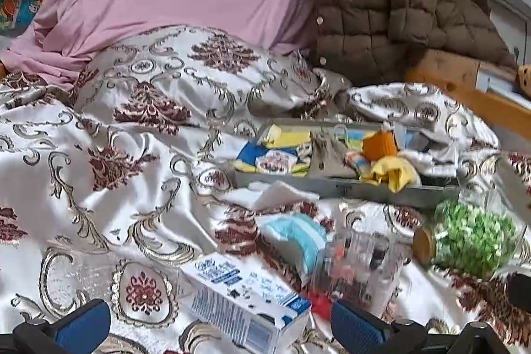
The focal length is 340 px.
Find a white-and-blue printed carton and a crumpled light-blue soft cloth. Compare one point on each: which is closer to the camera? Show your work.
White-and-blue printed carton: pixel (244, 304), depth: about 27.2 cm
Crumpled light-blue soft cloth: pixel (292, 231), depth: about 37.3 cm
Comparison: 27.2 < 37.3
Closer to the camera: white-and-blue printed carton
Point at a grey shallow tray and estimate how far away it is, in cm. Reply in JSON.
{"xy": [344, 187], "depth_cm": 48.2}
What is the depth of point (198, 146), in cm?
67.7
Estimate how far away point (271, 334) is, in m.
0.253
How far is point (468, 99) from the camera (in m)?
0.609
